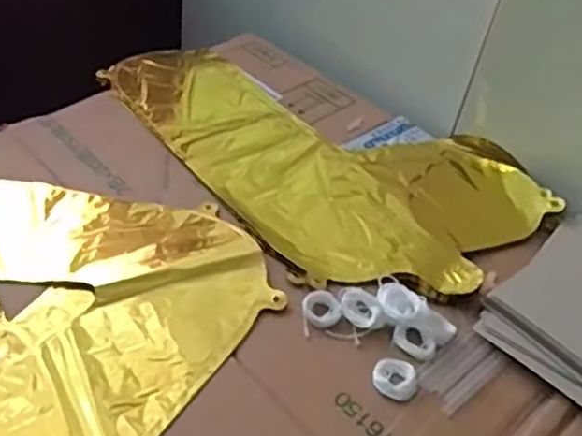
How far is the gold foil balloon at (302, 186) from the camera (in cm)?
65.4
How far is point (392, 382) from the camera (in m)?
0.454
